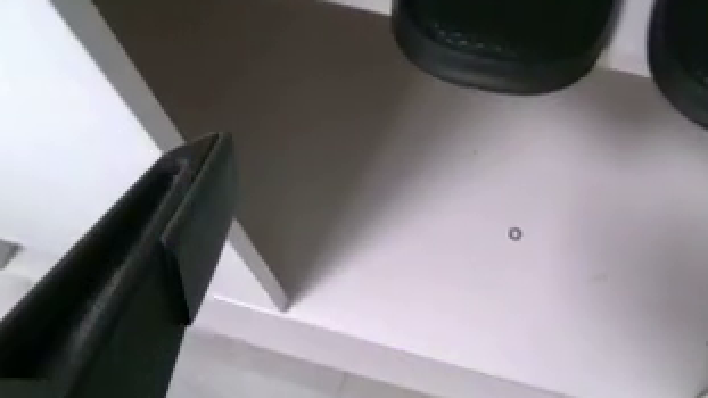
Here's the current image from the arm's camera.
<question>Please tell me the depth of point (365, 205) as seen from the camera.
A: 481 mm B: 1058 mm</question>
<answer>A</answer>
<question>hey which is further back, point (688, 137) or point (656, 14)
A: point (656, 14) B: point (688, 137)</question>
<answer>B</answer>
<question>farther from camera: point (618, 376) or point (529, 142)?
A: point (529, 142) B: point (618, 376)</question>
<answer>A</answer>
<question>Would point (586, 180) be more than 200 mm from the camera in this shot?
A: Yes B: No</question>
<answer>A</answer>
